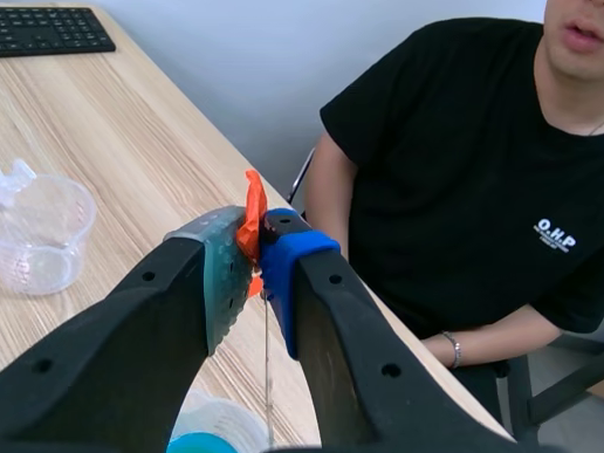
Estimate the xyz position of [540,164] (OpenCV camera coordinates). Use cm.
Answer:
(32.8, -8.5, 62.6)

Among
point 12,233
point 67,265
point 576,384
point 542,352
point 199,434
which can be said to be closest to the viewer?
point 199,434

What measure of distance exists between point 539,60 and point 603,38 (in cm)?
12.4

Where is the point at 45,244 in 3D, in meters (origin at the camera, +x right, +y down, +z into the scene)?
(-0.269, 0.018, 0.475)

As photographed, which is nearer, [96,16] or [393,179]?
[393,179]

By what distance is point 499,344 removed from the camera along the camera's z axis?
721 millimetres

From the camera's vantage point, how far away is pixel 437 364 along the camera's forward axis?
54.0 cm

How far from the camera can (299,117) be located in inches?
39.37

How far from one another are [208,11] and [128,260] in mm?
557

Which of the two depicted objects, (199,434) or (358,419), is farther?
(199,434)

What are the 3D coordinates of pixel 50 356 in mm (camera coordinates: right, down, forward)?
(-36, 18, 65)

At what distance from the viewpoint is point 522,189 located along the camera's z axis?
2.109 ft

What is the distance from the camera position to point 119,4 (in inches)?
32.88

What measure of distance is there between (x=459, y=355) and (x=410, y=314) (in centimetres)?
9.5

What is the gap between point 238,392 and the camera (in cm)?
44.4

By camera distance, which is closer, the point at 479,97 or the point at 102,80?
the point at 479,97

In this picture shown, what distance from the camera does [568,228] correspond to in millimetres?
641

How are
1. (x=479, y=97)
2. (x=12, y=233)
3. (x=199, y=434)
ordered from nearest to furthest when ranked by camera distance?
(x=199, y=434) → (x=12, y=233) → (x=479, y=97)

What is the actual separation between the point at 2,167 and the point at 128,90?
238mm

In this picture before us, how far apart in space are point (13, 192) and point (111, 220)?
0.118 m

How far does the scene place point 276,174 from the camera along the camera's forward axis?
1114 millimetres

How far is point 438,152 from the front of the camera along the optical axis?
0.674m

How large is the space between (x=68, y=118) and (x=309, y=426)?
501mm
